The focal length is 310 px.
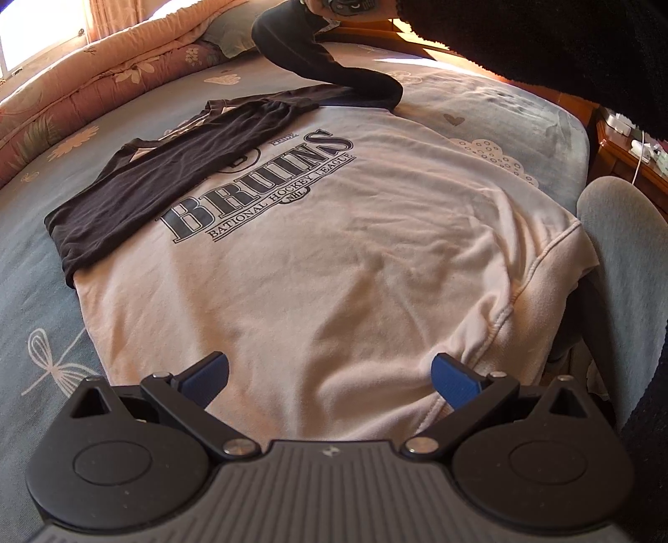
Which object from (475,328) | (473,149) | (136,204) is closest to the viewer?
(475,328)

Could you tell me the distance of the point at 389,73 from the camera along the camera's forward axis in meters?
0.582

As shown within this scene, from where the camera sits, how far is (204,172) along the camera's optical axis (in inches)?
12.05

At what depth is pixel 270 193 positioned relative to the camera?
0.285m

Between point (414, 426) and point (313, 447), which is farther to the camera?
point (414, 426)

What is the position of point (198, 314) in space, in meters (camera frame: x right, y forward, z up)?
(-0.090, 0.200, -0.022)

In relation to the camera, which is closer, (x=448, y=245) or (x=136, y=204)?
(x=448, y=245)

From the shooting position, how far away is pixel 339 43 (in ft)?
2.726

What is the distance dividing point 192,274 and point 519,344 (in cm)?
24.1

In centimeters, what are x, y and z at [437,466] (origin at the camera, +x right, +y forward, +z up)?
(2.2, 5.3, -3.8)

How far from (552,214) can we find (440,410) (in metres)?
0.245

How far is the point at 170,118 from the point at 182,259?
0.397 meters

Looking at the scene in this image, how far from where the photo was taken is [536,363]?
6.92 inches

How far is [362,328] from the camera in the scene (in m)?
0.196

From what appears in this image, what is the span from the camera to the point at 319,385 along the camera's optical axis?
17.2 centimetres

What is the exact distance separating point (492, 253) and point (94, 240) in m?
0.381

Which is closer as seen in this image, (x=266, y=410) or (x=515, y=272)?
(x=266, y=410)

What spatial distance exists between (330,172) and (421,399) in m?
0.233

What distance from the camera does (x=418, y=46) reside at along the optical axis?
0.701m

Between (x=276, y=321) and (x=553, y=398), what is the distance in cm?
16.4

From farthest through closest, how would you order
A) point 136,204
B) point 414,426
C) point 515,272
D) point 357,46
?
point 357,46 → point 136,204 → point 515,272 → point 414,426

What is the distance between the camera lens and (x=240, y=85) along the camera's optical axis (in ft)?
1.783

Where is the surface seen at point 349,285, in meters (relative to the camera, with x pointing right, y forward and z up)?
(0.013, 0.213, -0.002)
